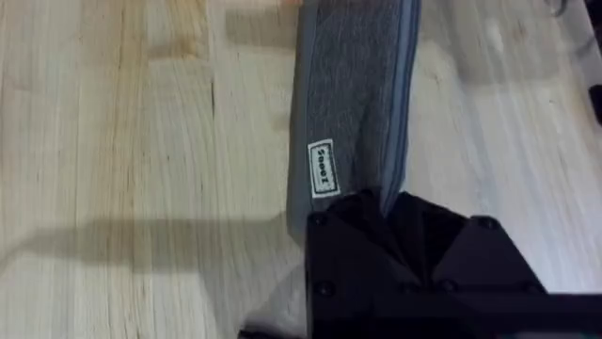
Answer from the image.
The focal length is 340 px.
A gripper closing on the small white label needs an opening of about 1.6 centimetres.
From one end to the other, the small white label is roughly 3.8 centimetres.
